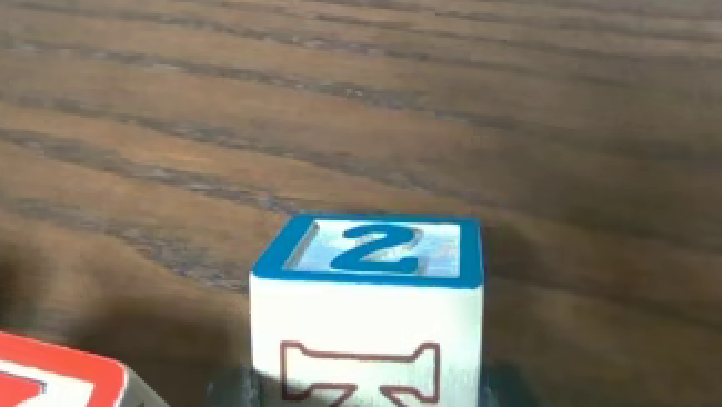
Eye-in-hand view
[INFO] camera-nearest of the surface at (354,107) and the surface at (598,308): The surface at (598,308)
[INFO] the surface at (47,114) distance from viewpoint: 15.4 cm
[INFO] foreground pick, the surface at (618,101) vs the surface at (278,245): The surface at (278,245)
